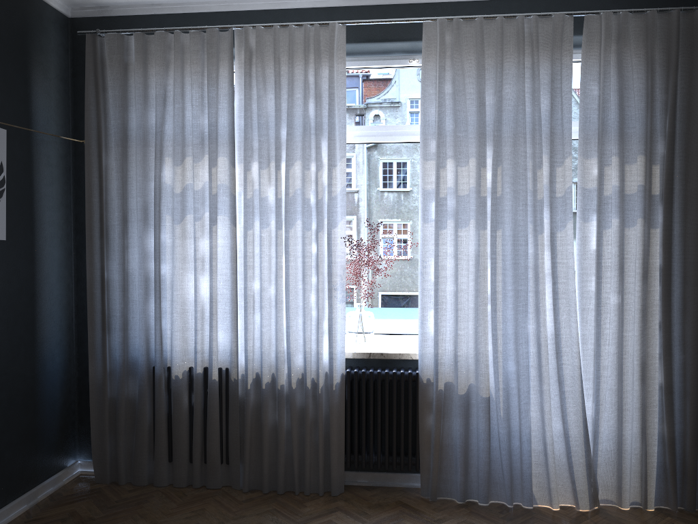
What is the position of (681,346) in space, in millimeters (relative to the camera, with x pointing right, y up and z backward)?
(1869, -422, -3392)

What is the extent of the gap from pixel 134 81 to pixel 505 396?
9.48 ft

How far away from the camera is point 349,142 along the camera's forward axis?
12.8 ft

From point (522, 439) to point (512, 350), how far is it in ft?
1.66

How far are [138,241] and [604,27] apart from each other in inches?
116

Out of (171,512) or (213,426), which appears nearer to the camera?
(171,512)

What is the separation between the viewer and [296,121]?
140 inches

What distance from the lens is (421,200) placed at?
3510 mm

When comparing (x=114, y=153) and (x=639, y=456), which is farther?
(x=114, y=153)

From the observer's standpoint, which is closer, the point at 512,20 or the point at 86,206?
the point at 512,20

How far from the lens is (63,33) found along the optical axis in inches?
150

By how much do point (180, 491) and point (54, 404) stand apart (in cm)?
95

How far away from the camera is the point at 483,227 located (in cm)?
343

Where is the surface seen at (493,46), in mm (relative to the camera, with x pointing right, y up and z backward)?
(823, 1276, -3433)

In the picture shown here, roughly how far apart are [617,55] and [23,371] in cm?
378

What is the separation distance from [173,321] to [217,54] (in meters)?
1.61

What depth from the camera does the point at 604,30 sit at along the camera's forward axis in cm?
333

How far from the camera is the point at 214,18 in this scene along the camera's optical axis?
3770 millimetres

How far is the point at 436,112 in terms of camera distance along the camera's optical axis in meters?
3.45

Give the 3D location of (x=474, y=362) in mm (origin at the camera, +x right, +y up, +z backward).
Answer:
(729, -527, -3503)

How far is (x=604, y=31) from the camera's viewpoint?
3.33 meters
